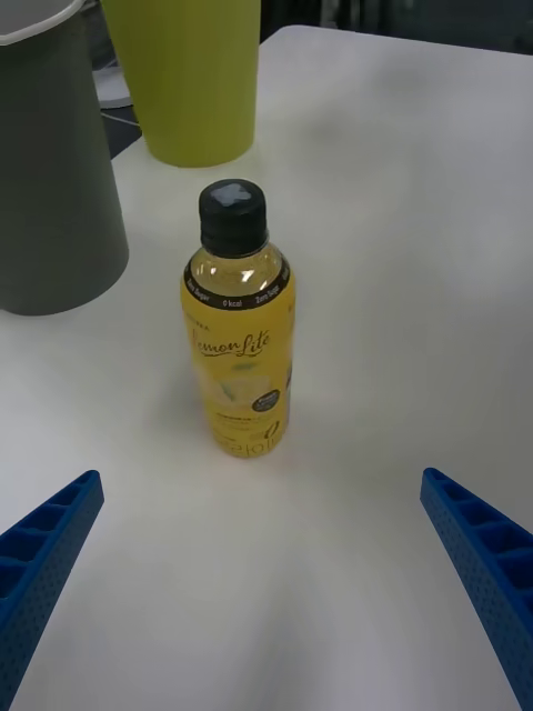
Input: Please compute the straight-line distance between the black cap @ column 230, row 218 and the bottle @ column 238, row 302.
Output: 4.1 cm.
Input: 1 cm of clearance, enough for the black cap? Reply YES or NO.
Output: NO.
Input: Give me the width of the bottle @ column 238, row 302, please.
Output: 5.7 cm.
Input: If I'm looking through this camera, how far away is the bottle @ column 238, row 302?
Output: 21.1 cm.
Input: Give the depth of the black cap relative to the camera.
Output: 18.7 cm.
